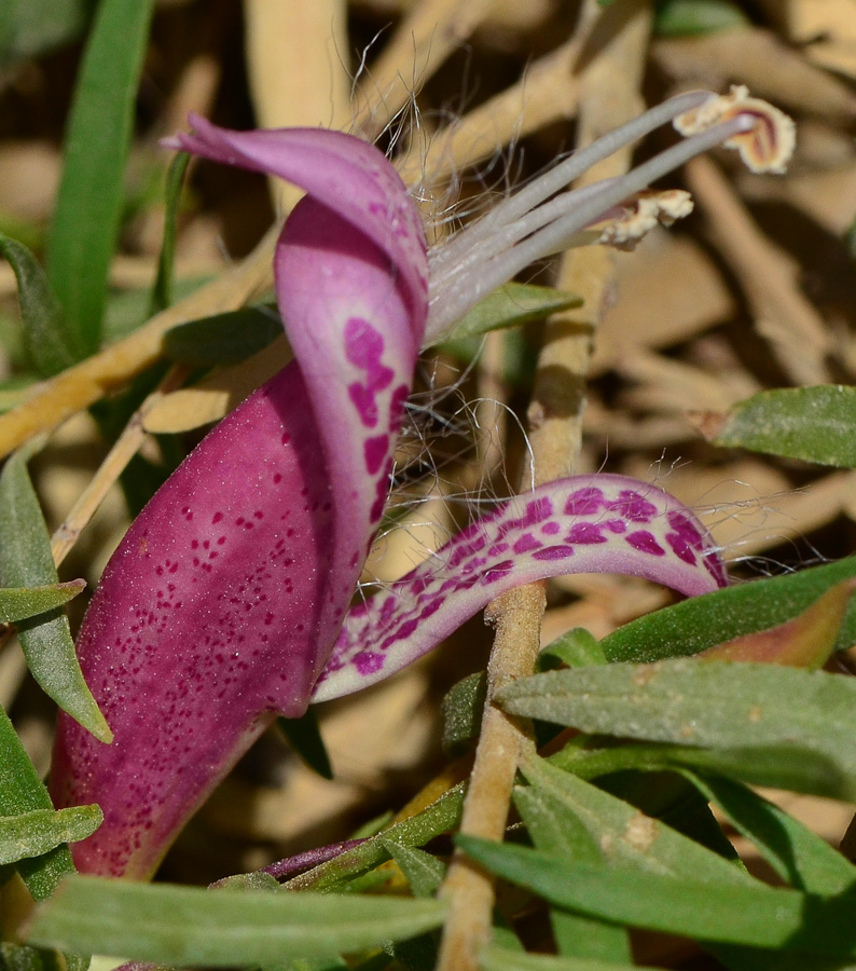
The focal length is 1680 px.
Input: What distance separates the flower at pixel (326, 480) from the camera?
Output: roughly 5.1 cm
Input: Give me the depth of the green leaf at pixel (707, 761).
Output: roughly 4.7 cm
Input: What's the z-distance of the stamen at pixel (565, 224) from the camera?
Output: roughly 5.3 cm
Input: How far would I have to move to get from the green leaf at pixel (707, 761) to the flower at pixel (326, 480) in a straight line?
Output: roughly 1.4 cm
Input: Need depth of the surface at (847, 715) from the camera.
Output: roughly 4.6 cm
Input: please estimate depth for the surface at (386, 353)
Output: roughly 4.7 cm
Input: In this image, is the surface at (173, 666) over 3 cm away from the camera? Return a boolean.
Output: true
Input: Please report the distance between the lens and the surface at (123, 602).
Output: roughly 5.4 cm
